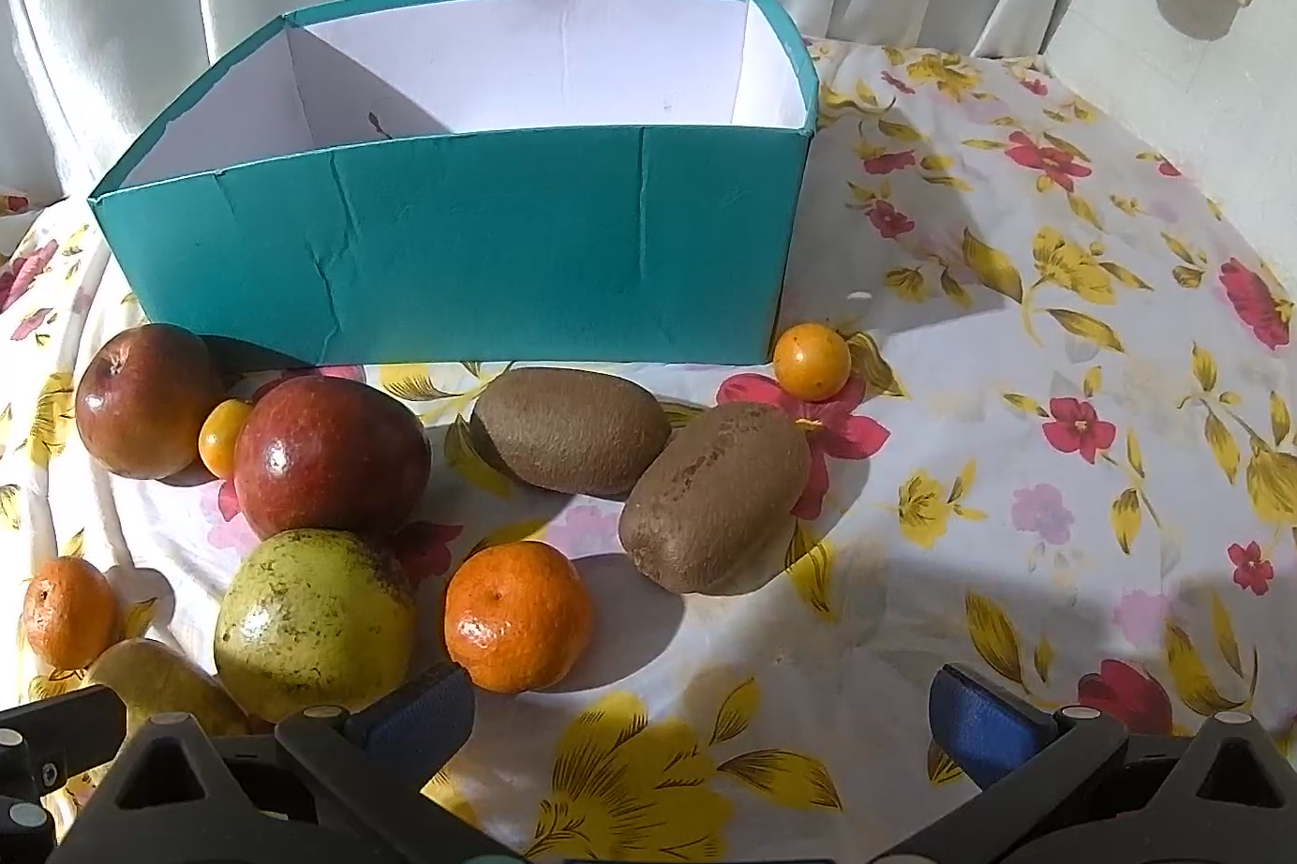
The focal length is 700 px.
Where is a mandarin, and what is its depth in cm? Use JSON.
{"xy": [514, 624], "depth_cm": 18.2}
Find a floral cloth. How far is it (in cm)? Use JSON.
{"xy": [1093, 472], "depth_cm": 26.9}
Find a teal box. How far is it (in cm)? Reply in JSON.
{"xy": [514, 168], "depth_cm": 19.5}
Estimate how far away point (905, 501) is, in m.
0.25
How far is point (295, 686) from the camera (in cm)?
15.7
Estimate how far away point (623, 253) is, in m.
0.23
